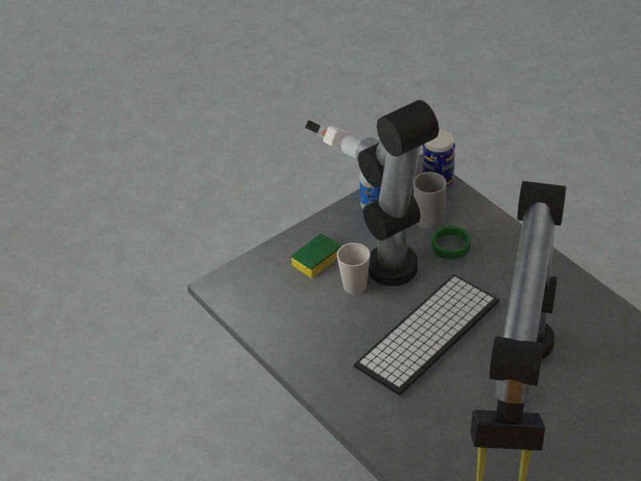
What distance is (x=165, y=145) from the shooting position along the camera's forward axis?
466.3 cm

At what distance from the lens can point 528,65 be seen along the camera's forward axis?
4.898 m

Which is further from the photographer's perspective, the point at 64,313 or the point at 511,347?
the point at 64,313

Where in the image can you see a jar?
(440, 156)

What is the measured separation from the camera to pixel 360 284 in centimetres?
305.6

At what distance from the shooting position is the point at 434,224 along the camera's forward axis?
321.9 cm

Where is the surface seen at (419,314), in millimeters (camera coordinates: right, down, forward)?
(224, 167, 2998)

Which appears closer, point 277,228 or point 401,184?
point 401,184

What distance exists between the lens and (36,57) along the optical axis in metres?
5.088

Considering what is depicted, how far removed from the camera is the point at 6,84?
16.307 feet

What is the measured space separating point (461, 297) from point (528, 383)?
0.673 metres

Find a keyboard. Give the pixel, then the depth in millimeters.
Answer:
(425, 334), 2953 millimeters

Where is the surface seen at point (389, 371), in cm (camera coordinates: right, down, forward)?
(14.9, 28.4, 288.1)

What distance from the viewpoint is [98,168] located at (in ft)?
15.053

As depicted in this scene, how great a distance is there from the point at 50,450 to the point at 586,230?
5.917 ft

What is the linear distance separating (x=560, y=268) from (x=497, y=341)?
2.557 ft

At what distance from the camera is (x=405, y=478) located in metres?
2.694

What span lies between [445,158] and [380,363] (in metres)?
0.617

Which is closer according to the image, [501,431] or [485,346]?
[501,431]
